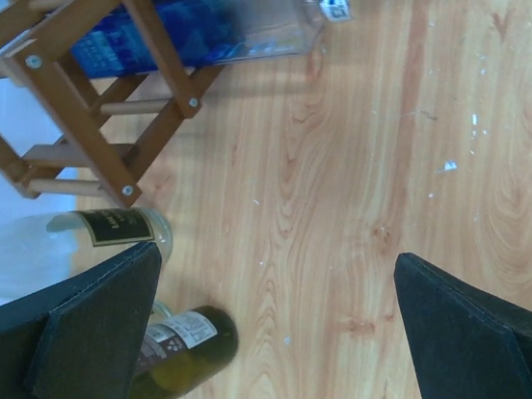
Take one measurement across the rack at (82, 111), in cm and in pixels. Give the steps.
True span ≈ 16.7 cm
Edge pixels: (1, 11), (166, 144)
Span in pixels = √((166 - 1)² + (144 - 11)²) = 212 px
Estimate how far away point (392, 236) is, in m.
0.37
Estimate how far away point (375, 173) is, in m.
0.38
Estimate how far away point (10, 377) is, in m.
0.07
